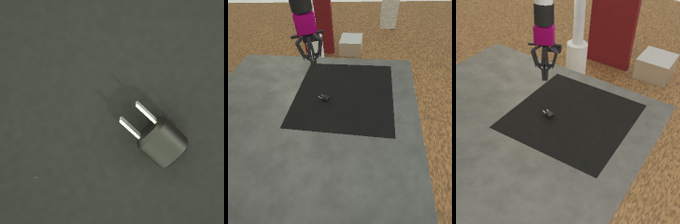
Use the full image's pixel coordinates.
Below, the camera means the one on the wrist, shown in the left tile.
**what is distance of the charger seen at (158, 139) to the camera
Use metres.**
0.176 metres

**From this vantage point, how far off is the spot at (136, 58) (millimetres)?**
182 millimetres

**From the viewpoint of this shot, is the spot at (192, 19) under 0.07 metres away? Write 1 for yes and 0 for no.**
0

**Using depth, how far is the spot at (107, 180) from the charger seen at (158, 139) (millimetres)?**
51 millimetres

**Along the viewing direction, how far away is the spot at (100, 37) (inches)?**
7.1 inches

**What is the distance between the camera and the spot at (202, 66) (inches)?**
7.1 inches

